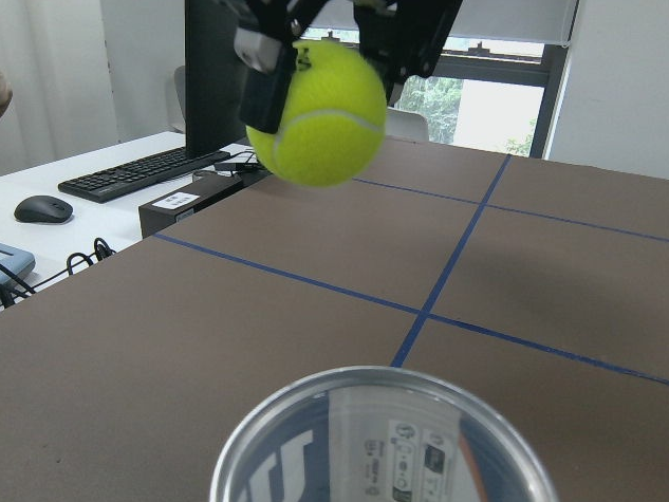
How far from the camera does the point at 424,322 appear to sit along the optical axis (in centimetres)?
54.4

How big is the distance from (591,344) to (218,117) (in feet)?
2.51

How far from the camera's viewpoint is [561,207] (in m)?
0.89

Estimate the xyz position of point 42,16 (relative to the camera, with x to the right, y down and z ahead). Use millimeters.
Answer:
(-1227, -988, 2058)

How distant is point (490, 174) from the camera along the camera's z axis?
3.431 feet

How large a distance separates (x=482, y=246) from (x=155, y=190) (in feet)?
2.50

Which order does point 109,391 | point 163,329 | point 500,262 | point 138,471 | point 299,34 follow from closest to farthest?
point 299,34
point 138,471
point 109,391
point 163,329
point 500,262

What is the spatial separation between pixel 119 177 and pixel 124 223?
248 millimetres

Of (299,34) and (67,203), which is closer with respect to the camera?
(299,34)

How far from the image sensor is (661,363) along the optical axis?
0.50m

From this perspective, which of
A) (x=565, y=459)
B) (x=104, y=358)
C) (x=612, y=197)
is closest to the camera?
(x=565, y=459)

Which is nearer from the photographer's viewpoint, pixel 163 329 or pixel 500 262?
pixel 163 329

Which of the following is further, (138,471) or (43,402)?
(43,402)

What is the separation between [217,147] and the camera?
99.7cm

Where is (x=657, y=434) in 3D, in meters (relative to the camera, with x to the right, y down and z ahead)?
(0.275, 0.157, 0.414)

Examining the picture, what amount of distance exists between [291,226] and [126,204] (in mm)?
488

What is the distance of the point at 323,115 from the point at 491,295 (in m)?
0.44

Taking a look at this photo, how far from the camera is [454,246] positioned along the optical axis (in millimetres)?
723

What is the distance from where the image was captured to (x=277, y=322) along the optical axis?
1.731ft

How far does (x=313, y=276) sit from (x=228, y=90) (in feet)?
1.78

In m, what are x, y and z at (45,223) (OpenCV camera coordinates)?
(-0.557, -0.053, 0.946)

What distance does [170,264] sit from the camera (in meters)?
0.63

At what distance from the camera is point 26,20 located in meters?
2.08
